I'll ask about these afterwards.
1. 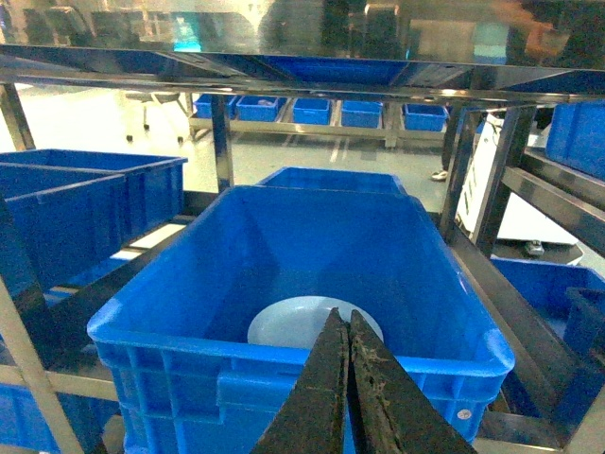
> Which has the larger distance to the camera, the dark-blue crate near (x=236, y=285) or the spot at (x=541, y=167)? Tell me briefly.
The farther one is the spot at (x=541, y=167).
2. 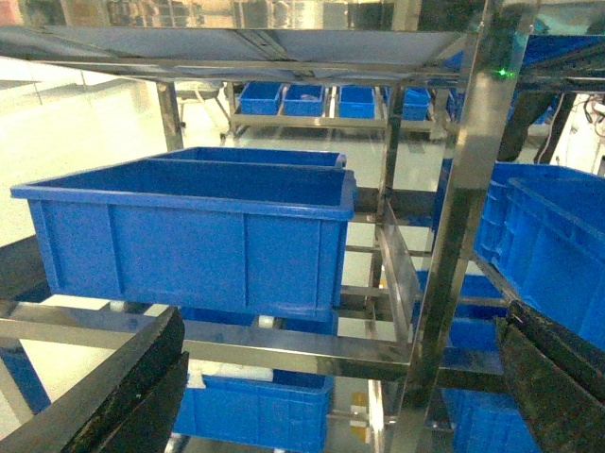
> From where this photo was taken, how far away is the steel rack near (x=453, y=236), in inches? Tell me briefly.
That's 14.7 inches.
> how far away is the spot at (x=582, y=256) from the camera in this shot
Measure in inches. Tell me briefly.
Somewhere near 18.3 inches.
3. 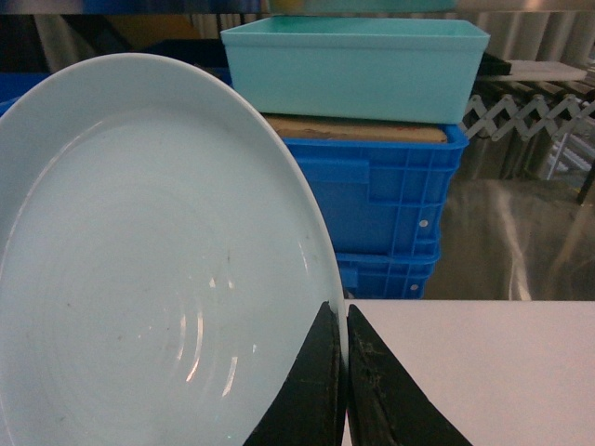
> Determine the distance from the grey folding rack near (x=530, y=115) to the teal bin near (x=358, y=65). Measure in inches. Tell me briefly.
Estimated: 41.5 inches.
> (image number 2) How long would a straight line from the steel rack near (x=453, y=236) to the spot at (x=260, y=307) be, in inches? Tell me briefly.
That's roughly 11.3 inches.
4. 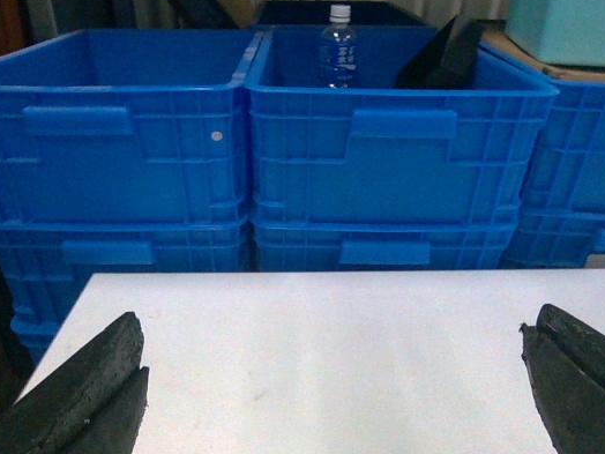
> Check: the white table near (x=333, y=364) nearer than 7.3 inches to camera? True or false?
false
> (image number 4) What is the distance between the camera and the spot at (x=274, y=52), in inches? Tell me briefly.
Depth: 31.1 inches.
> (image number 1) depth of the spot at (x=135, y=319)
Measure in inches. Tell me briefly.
That's 13.3 inches.
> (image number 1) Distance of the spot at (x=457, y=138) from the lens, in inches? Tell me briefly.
I'd estimate 35.5 inches.
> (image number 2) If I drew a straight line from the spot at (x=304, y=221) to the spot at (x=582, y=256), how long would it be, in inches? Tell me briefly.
I get 13.5 inches.
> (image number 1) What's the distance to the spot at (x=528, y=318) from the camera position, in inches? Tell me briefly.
Roughly 23.0 inches from the viewpoint.
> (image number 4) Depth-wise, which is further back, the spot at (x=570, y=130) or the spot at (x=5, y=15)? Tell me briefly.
The spot at (x=5, y=15) is more distant.
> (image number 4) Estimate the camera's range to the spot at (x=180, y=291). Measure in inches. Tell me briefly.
Around 19.9 inches.
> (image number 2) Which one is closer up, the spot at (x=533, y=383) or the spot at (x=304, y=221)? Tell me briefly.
That would be the spot at (x=533, y=383).
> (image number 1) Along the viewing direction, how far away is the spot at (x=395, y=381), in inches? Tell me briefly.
I'd say 2.8 inches.
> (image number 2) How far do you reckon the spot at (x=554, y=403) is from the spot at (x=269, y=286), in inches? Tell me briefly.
roughly 18.1 inches
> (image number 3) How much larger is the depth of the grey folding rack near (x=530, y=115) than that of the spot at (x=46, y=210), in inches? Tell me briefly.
42.6 inches behind.
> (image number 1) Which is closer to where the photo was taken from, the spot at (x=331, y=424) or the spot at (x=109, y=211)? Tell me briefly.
That's the spot at (x=331, y=424).
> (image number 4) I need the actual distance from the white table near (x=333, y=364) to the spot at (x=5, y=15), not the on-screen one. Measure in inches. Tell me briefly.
~30.5 inches
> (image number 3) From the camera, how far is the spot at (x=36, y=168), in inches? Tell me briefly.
5.8 inches.
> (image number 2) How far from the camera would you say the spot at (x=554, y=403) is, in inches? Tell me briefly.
Approximately 3.2 inches.
